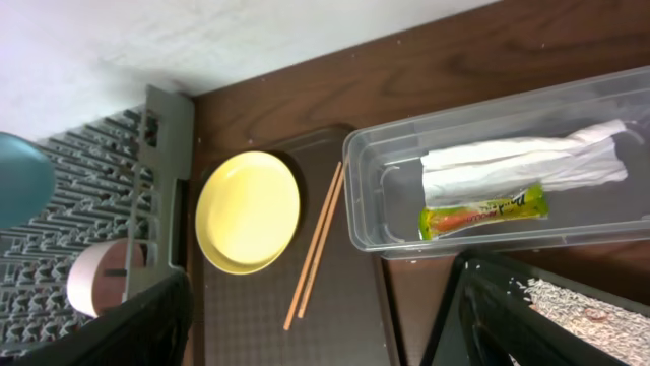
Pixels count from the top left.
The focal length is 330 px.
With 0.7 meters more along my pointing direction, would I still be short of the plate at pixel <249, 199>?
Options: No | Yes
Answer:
No
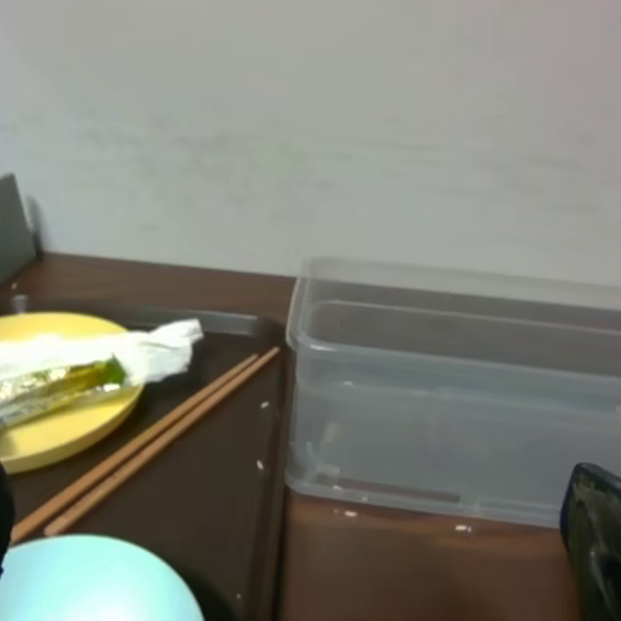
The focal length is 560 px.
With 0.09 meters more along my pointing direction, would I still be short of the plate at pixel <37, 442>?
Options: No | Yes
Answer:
Yes
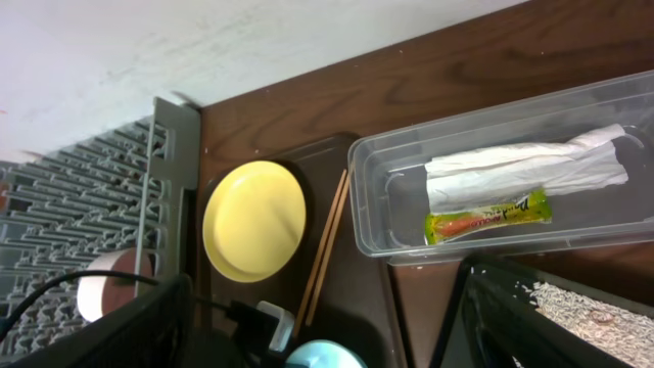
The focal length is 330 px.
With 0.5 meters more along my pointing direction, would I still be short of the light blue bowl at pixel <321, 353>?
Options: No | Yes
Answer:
No
